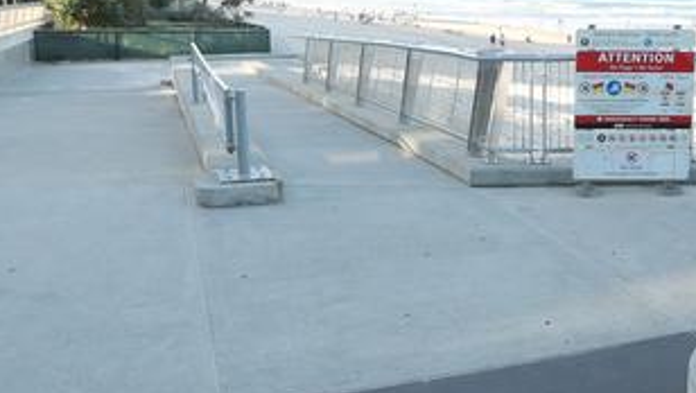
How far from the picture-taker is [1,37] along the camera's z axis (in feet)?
81.7

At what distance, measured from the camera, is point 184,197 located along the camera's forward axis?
8.38 metres

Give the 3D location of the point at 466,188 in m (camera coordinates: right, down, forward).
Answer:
(1.14, -0.07, 8.33)

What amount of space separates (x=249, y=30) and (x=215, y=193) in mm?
24808

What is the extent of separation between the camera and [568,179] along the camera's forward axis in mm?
8274

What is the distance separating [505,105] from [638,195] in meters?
1.80

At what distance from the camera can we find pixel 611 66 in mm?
7620

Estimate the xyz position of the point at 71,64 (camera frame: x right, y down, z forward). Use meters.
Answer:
(-8.28, -4.07, 28.51)

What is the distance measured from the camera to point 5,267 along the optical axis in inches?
252

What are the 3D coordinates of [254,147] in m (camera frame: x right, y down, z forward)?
(-1.04, -0.56, 10.36)

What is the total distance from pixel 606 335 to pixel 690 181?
409 cm

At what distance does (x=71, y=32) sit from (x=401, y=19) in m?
49.3

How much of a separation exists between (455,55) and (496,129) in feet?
3.04

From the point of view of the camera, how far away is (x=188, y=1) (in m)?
50.1

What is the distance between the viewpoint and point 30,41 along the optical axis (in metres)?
28.8

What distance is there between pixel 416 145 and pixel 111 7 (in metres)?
24.4

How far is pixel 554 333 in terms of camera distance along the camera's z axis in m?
4.68

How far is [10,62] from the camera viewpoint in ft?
83.3
